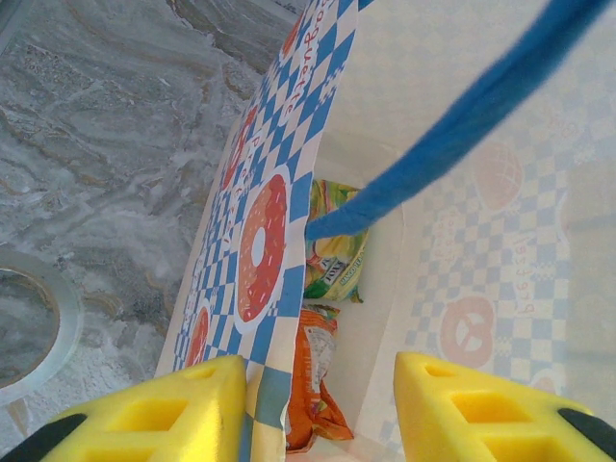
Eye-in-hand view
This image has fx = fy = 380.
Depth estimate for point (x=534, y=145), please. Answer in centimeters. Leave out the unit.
25.5
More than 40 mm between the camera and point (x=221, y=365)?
yes
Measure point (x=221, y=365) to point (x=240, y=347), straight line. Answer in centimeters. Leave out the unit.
2.2
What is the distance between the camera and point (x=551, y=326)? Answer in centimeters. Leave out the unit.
23.2
